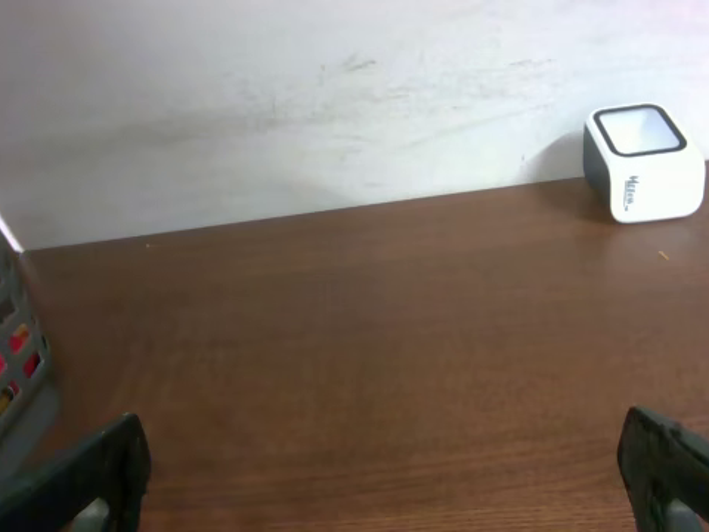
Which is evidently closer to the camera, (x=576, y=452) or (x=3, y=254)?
(x=576, y=452)

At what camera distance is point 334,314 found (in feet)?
1.413

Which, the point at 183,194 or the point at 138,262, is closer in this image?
the point at 138,262

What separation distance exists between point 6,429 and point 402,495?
265 millimetres

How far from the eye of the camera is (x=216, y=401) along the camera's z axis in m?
0.363

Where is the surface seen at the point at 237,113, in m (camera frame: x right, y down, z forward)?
(-0.140, -0.184, 0.588)

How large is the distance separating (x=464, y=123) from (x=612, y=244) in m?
0.228

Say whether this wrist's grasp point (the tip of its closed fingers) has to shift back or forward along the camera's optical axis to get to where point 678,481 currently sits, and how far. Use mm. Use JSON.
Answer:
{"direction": "back", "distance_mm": 25}

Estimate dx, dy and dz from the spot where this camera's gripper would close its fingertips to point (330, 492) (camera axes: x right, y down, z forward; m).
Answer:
(-0.019, 0.097, 0.183)

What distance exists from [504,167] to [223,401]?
1.420ft

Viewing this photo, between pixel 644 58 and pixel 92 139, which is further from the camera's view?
pixel 92 139

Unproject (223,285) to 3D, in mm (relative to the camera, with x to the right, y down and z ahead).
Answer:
(-136, 21, 513)

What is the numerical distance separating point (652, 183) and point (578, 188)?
4.60 inches

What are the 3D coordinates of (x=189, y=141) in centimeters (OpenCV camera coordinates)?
(-20.4, -15.6, 61.2)

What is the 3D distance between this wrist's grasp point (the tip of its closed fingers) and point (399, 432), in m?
0.223

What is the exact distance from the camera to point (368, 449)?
29.9cm

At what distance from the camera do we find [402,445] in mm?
296

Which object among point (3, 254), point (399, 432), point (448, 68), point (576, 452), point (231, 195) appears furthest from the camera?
point (231, 195)

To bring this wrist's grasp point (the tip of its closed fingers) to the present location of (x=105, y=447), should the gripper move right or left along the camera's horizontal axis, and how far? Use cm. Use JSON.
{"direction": "left", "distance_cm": 4.9}

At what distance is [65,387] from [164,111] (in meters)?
0.342

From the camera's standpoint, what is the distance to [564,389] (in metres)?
0.308

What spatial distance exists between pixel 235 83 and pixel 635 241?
46.9 centimetres

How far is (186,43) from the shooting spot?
553 millimetres

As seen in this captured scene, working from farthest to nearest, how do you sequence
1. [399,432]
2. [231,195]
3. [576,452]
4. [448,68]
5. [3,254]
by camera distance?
[231,195]
[448,68]
[3,254]
[399,432]
[576,452]

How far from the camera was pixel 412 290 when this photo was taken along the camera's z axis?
441 millimetres

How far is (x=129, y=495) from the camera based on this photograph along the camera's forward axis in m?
0.093

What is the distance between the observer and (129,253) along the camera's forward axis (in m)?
0.630
